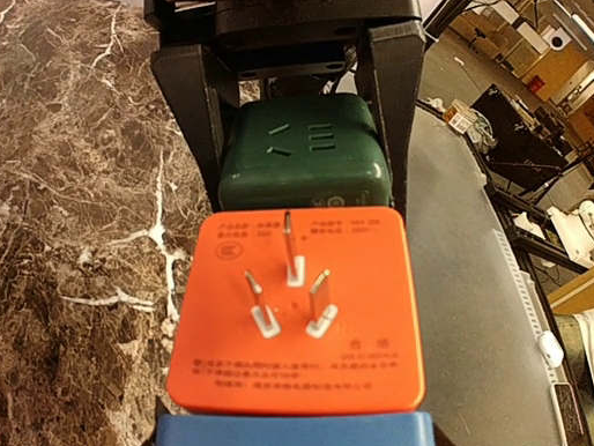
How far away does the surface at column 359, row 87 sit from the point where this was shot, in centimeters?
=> Approximately 16.7 cm.
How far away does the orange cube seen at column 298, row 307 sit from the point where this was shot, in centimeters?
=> Approximately 9.3 cm.
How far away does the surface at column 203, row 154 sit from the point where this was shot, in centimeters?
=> Approximately 13.8 cm.
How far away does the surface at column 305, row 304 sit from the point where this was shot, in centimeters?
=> Approximately 9.4 cm.
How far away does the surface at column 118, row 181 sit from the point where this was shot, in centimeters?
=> Approximately 33.0 cm.
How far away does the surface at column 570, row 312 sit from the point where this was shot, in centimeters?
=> Approximately 196.9 cm.
